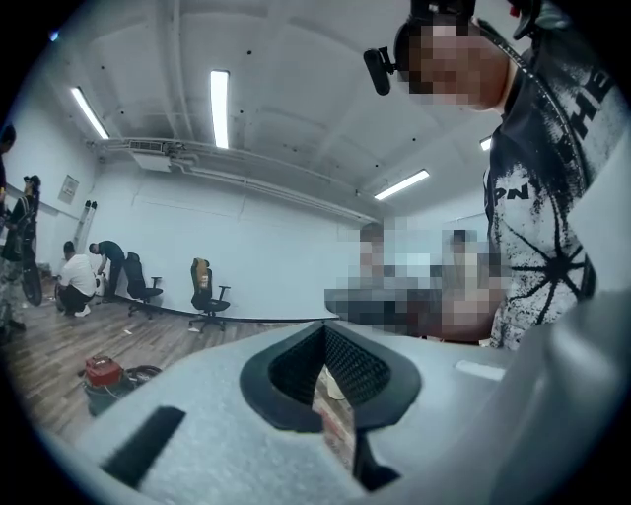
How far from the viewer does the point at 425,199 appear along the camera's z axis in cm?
336.7

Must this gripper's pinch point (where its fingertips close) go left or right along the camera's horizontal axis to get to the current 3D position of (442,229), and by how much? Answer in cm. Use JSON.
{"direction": "right", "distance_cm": 277.5}

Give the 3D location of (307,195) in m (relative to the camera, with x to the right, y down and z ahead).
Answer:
(-0.293, -1.192, 3.142)

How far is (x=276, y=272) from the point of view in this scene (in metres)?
3.244

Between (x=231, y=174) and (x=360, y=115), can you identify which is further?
(x=231, y=174)

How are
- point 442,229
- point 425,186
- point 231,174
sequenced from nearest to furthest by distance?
point 231,174 < point 442,229 < point 425,186

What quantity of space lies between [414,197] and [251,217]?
4.291 metres

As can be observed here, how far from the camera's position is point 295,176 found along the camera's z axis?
3.511m

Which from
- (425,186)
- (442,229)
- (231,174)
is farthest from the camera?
(425,186)

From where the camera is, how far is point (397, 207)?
4111 millimetres

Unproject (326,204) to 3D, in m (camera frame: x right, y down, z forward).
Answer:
(0.148, -1.068, 3.402)

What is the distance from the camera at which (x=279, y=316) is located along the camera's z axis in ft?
10.247

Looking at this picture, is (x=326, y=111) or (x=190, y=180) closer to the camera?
(x=326, y=111)

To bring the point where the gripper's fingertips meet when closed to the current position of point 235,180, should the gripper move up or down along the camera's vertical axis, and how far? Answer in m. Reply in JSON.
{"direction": "up", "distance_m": 1.465}

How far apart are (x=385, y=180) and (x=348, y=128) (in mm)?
1722

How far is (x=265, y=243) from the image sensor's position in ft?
10.605

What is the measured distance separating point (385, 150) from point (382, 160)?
0.320m

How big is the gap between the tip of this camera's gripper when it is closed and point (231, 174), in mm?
3301

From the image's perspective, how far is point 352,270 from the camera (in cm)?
418.9

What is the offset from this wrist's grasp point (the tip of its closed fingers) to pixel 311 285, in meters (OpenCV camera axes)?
(-0.238, 0.810, 3.455)

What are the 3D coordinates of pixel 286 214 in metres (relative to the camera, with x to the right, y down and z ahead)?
(-0.838, -0.878, 3.554)

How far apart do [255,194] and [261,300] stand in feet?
7.996

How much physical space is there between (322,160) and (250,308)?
3838 millimetres

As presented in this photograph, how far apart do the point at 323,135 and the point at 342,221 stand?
2.337m

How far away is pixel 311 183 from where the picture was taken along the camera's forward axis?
370.4 centimetres

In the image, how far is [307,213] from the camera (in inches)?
150.30

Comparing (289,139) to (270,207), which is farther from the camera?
(270,207)
